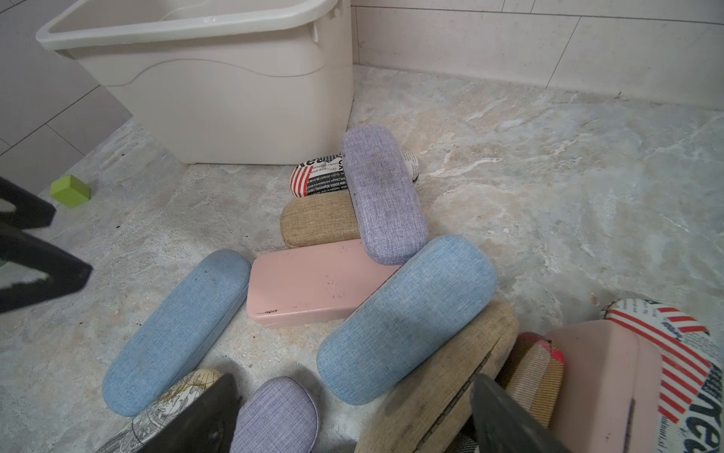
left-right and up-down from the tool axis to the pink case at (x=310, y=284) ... left by 4.1 cm and down by 5.9 cm
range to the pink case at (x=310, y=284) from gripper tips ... 15.9 cm
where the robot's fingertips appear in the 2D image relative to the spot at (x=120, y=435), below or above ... above
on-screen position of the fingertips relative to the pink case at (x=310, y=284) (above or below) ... below
